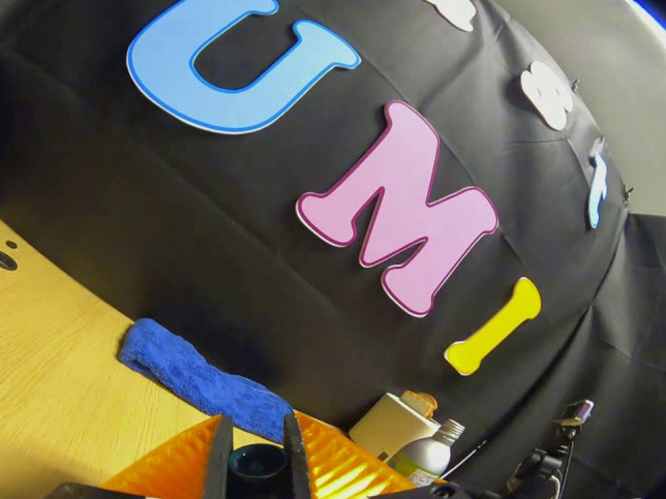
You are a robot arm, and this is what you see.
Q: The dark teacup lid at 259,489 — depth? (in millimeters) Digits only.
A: 86
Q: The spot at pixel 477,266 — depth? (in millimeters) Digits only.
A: 670
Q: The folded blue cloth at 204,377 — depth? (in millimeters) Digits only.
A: 458
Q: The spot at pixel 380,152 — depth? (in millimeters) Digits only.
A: 562
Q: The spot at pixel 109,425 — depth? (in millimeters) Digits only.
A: 224
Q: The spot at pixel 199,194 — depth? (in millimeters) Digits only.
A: 484
